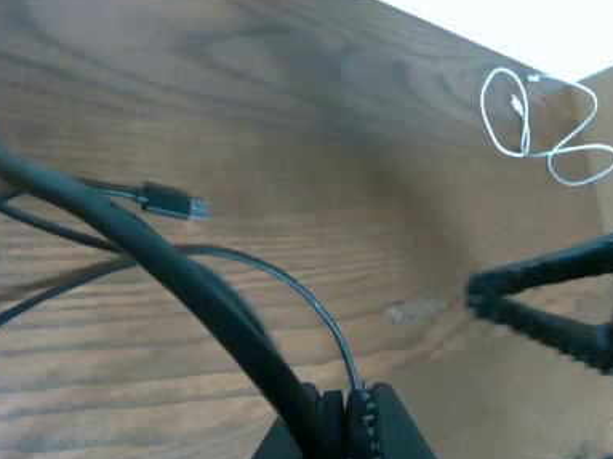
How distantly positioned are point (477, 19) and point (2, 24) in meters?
0.485

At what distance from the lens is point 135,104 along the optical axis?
32.3cm

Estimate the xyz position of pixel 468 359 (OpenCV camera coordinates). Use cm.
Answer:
(15.4, 12.3, 48.3)

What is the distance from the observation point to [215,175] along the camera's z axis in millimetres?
349

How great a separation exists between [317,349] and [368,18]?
0.321 meters

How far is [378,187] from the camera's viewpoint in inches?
17.83

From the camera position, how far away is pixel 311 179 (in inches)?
15.88

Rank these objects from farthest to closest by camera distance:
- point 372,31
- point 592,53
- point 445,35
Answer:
point 592,53 → point 445,35 → point 372,31

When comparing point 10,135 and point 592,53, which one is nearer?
point 10,135

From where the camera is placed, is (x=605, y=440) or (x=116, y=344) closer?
(x=116, y=344)

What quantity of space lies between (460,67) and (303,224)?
0.335m

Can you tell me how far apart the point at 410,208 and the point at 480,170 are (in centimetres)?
15.0

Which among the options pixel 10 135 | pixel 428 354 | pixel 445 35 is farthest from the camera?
pixel 445 35

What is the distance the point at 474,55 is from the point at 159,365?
0.527 meters

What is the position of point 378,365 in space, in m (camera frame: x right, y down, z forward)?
(0.057, 0.106, 0.404)

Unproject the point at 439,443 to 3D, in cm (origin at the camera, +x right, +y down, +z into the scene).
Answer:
(11.3, 18.1, 43.0)

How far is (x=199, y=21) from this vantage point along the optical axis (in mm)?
369

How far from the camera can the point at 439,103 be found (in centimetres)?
54.9

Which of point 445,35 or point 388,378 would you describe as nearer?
point 388,378

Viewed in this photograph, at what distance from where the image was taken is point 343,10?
0.477m

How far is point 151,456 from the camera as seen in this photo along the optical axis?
0.927ft

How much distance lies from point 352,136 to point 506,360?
0.285m

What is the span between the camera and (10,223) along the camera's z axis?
0.266 meters
